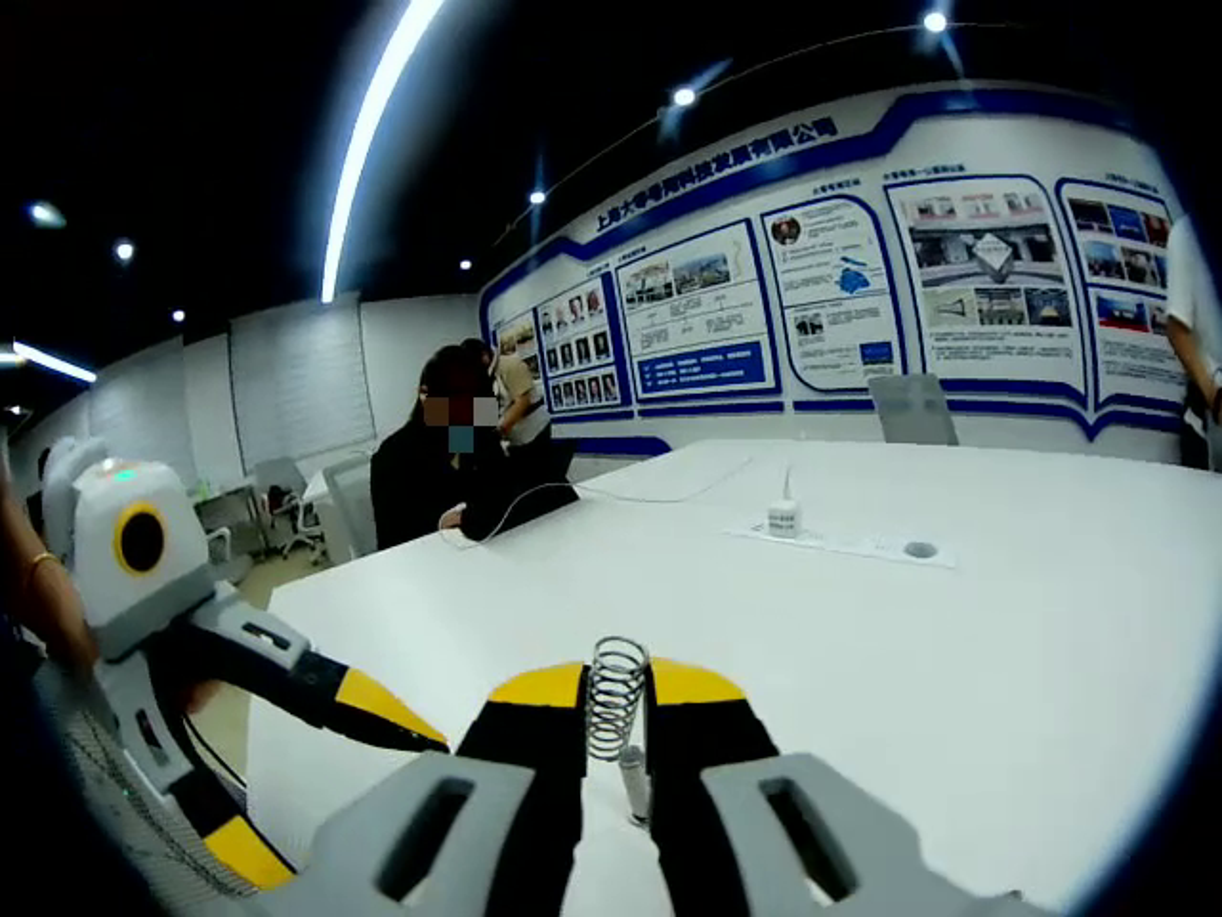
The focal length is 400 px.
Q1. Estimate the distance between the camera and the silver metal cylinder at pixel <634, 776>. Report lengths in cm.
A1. 13.2 centimetres.

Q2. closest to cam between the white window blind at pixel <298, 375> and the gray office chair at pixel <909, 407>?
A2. The gray office chair.

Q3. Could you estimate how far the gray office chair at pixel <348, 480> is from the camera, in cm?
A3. 108.5 centimetres.

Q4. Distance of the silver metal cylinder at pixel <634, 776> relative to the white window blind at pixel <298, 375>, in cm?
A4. 487.0 centimetres.

